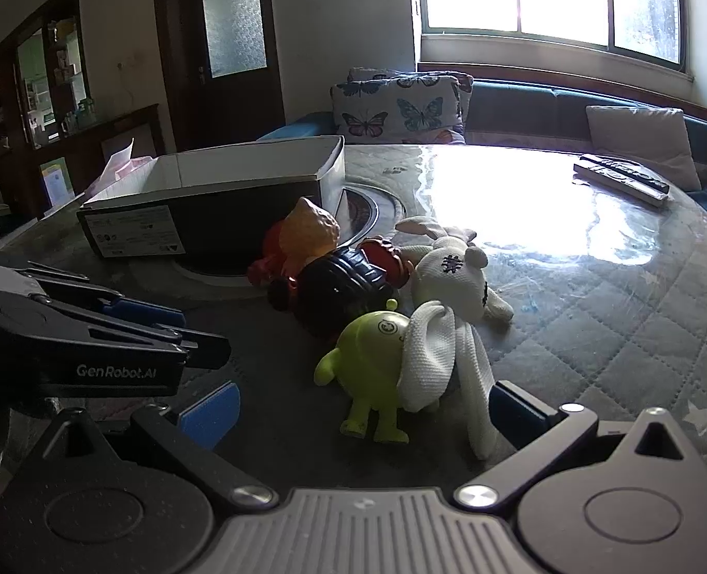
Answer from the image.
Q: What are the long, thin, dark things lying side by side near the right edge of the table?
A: Remote controls
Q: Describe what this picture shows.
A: A robot gripper reaches towards a small group of toys on a shiny covered table, with an open box beside them and a sofa with cushions under a window behind.
Q: The rabbit ear near 432,352 — depth? Roughly is fine. Don't use digits.
A: Seven inches
Q: Is the green alien near 372,362 nearer to the camera than the spot at pixel 49,148, or the other way round?
A: The green alien near 372,362
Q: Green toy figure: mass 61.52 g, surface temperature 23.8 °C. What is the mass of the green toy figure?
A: The green toy figure has a mass of 61.52 g.
Q: Which of the spot at pixel 589,378 and the spot at pixel 365,11 is the camera farther from?
A: The spot at pixel 365,11
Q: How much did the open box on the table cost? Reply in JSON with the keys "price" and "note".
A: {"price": null, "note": "The photo doesn't show what the box cost, so I can't tell."}
